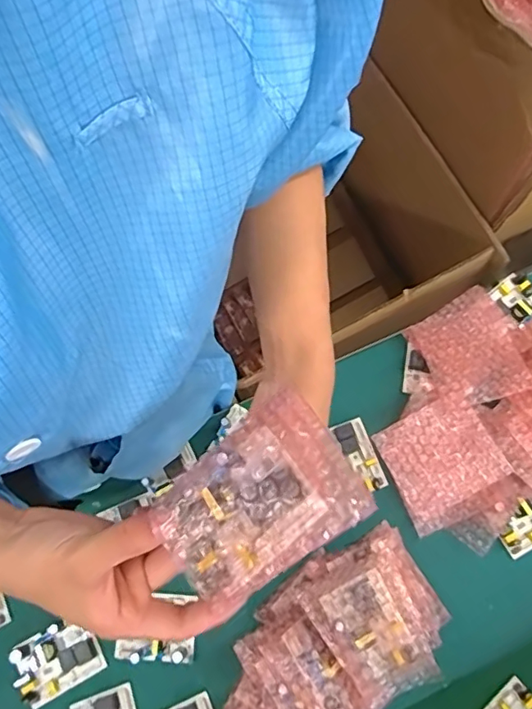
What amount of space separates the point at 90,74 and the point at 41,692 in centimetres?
58.6

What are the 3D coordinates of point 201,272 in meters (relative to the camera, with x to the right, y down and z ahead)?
(-0.033, -0.043, 0.280)

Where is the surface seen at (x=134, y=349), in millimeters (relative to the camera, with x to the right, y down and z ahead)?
(-78, -3, 320)

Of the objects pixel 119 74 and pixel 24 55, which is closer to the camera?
pixel 24 55

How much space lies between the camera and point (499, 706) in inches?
21.30

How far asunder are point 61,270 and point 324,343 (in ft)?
0.579

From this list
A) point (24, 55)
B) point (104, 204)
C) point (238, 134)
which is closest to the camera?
point (24, 55)

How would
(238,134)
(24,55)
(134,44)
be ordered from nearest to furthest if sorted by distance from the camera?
(24,55) → (134,44) → (238,134)

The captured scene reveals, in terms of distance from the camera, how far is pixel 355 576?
51.3 centimetres

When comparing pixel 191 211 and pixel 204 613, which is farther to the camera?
pixel 204 613

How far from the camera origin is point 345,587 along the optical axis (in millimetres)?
507

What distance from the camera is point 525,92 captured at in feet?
1.786

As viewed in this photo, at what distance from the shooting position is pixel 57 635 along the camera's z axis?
1.843ft

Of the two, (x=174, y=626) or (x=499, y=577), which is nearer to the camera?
(x=174, y=626)

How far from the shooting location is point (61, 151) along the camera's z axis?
22.4 centimetres

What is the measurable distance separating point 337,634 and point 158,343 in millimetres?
338

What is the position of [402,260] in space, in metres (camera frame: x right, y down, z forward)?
(0.244, -0.168, 0.956)

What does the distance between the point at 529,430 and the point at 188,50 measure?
1.675ft

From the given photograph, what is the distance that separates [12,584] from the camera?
309mm

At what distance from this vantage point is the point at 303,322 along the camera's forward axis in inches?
14.60

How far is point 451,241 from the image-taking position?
83.1 cm

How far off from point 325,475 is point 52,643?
437 mm
